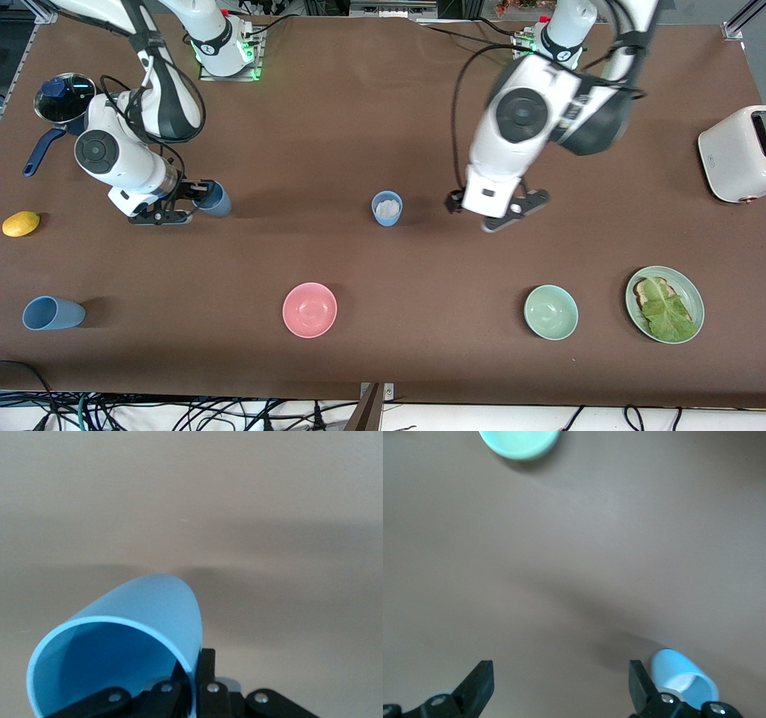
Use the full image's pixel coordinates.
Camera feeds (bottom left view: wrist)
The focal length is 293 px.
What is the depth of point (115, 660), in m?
0.187
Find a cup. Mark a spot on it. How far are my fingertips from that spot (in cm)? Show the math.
Where the fingertips would meet: at (198, 667), depth ~ 16.4 cm
Cup: at (119, 650), depth ~ 19.4 cm
Forward = object depth - fingertip depth = 19.4 - 16.4 = 3.0 cm
Right of the fingertips ~ -5.5 cm
Down from the fingertips ~ 0.0 cm
Straight-line distance = sqrt(forward**2 + right**2 + down**2) = sqrt(3.0**2 + (-5.5)**2 + 0.0**2) = 6.3 cm
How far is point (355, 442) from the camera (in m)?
0.256
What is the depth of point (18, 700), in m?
0.319
